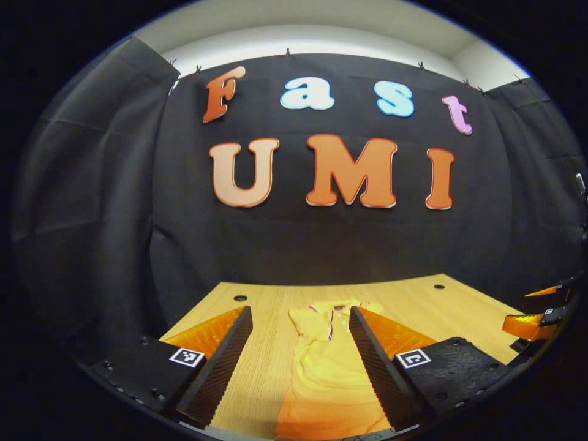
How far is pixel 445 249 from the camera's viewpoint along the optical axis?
0.62 m

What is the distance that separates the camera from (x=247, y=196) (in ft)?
2.07

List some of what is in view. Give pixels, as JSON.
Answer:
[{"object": "light wooden table", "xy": [460, 312]}]

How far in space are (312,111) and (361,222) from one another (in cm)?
46.8

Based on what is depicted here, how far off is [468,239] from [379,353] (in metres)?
0.82

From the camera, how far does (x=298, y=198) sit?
0.63 m

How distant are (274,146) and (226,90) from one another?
1.216ft

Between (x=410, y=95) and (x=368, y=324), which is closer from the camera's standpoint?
(x=368, y=324)

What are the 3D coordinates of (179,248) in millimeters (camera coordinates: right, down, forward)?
(-446, 122, 658)

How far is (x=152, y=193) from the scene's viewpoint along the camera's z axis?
61.9 centimetres

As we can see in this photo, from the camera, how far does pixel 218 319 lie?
109 mm

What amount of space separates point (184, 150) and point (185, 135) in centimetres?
7.3

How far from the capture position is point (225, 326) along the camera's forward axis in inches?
4.01

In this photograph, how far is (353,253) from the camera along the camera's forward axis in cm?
64.8

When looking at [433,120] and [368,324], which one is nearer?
[368,324]

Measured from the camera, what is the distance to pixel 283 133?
1.954 ft

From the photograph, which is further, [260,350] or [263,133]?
[263,133]

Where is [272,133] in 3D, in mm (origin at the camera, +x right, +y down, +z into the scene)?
(-73, -334, 598)
